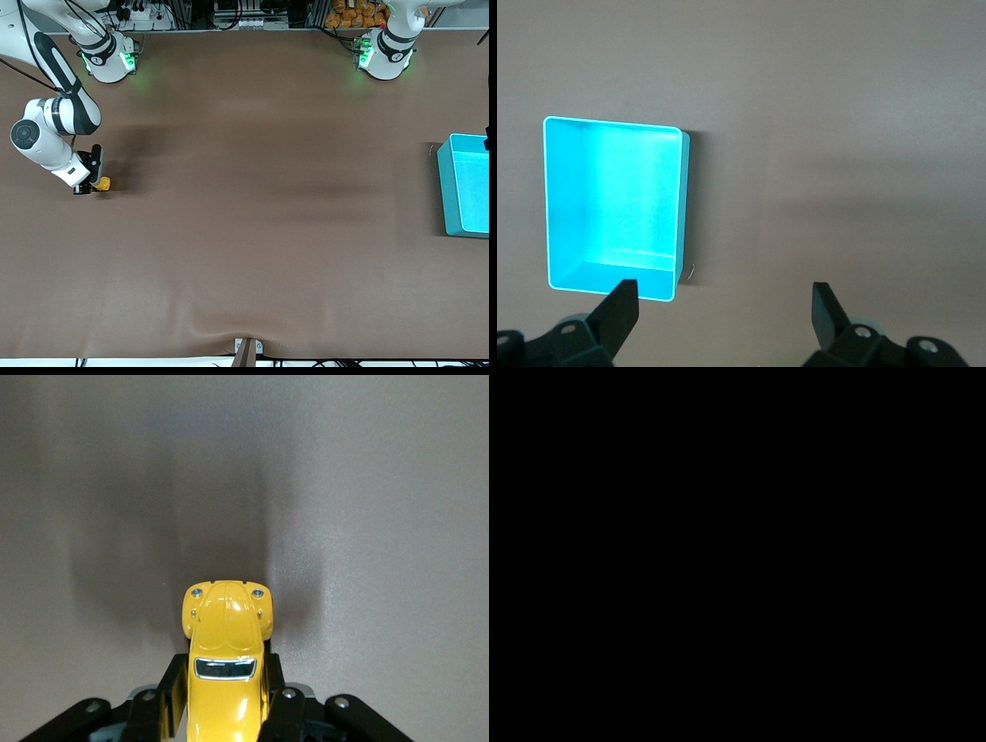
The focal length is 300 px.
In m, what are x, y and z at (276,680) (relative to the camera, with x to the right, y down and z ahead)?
(0.013, 0.053, 0.129)

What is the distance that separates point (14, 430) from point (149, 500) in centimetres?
8.1

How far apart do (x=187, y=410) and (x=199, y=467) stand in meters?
0.029

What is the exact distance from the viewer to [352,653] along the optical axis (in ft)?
0.554

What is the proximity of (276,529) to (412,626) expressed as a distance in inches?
3.72

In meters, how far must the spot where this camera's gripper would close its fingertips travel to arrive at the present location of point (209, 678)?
0.036

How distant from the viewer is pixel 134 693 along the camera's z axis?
0.541ft

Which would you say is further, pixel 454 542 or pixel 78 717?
pixel 454 542

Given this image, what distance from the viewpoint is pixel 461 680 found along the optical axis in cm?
16.8

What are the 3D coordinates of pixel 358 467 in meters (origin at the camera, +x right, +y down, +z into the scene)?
(0.059, -0.049, 0.156)

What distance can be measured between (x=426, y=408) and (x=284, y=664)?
15.6 centimetres

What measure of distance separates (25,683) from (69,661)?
0.031 metres

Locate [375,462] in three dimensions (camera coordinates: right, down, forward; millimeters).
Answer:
(68, -51, 155)

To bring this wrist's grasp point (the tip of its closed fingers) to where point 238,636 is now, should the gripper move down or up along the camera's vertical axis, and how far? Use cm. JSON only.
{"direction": "up", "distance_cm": 2.4}

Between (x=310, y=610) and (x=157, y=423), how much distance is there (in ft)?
0.429

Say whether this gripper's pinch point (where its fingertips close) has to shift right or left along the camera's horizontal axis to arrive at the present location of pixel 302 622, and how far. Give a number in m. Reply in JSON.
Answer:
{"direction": "right", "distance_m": 0.043}

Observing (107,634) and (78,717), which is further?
(107,634)

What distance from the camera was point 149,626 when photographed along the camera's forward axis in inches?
6.69

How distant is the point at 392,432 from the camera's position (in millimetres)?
153

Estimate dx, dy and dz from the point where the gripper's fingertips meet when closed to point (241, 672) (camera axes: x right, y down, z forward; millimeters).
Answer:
(8, -10, -33)

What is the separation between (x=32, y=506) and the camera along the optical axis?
0.163m

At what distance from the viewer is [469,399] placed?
0.149 meters

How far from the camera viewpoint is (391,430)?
0.501 ft

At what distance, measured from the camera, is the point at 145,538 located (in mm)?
164

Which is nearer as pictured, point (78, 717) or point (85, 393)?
point (78, 717)
